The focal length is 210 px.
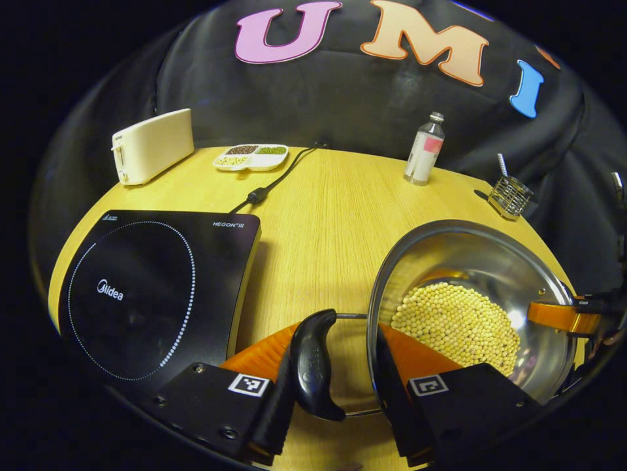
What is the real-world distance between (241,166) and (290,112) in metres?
0.263

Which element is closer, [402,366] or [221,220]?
[402,366]

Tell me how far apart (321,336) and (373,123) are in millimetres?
560

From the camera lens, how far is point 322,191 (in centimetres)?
34.7

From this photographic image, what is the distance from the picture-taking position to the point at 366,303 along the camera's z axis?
190 millimetres

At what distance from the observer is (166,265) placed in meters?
0.148

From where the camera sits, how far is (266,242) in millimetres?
247

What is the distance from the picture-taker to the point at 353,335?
160 millimetres

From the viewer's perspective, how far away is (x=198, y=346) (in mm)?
102

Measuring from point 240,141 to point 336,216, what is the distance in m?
0.479

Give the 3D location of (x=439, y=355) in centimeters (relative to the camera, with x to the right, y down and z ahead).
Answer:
(6.4, 7.3, 7.8)

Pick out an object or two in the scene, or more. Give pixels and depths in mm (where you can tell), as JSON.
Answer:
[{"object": "black induction cooktop", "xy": [151, 287]}, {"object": "bottle", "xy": [424, 150], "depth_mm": 351}, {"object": "steel pot", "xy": [464, 255], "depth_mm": 182}, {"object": "wooden table", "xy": [327, 216], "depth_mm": 293}, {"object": "wire holder", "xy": [511, 195]}, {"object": "divided dish", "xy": [251, 157], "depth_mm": 404}]

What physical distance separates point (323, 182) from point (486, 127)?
53.3 centimetres

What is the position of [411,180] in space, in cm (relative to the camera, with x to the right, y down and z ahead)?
(21.2, -13.8, 40.7)

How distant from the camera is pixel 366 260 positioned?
23.4cm

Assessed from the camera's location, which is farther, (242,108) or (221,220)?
(242,108)

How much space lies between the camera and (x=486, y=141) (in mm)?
403
